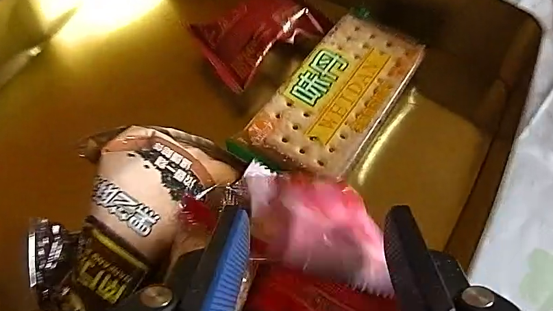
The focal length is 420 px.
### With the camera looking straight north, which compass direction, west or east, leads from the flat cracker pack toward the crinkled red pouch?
West

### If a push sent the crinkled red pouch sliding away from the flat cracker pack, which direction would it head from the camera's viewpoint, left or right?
Left

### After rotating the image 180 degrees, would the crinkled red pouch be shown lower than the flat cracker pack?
Yes

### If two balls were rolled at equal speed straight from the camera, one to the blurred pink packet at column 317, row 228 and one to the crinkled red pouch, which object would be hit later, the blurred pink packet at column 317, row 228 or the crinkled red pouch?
The crinkled red pouch

